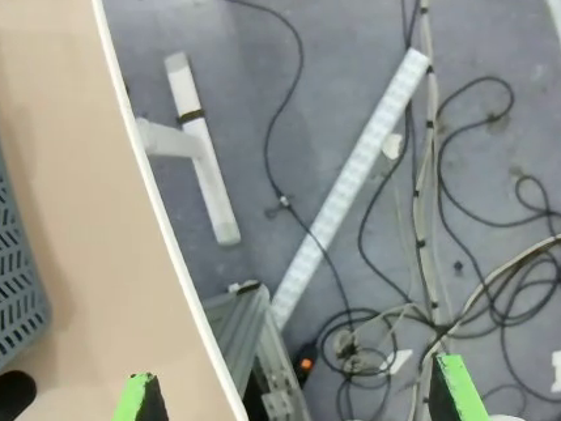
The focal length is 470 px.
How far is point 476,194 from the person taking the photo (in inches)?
46.77

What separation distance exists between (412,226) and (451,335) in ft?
1.074

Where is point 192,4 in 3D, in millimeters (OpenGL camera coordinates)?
(-242, 558, -1198)

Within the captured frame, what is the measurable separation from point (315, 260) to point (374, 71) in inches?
20.38

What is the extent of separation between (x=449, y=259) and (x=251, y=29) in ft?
2.633

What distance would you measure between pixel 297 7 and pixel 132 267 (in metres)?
1.019

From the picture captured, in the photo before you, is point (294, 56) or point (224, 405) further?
point (294, 56)

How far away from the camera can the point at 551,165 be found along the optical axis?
116.2 cm

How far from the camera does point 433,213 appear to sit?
120.2cm

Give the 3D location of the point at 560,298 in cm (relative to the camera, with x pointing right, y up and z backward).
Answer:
(80.4, -24.2, -118.9)

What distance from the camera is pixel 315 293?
49.03 inches

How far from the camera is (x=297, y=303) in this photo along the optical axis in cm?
125.2

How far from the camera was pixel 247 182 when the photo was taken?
1233 mm

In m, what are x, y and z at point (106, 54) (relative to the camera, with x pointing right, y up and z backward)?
(-0.134, 0.121, -0.338)

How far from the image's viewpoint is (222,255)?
49.48 inches

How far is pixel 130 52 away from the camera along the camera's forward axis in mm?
1227

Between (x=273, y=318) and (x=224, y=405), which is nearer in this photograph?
(x=224, y=405)

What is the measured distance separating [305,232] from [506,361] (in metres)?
0.697

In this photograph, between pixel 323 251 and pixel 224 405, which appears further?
pixel 323 251

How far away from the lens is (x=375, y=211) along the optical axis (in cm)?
121.4

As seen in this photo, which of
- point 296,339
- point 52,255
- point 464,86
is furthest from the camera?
point 296,339

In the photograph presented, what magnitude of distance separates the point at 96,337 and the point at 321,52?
100.2 centimetres

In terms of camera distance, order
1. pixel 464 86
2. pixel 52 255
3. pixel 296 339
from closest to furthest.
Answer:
pixel 52 255
pixel 464 86
pixel 296 339
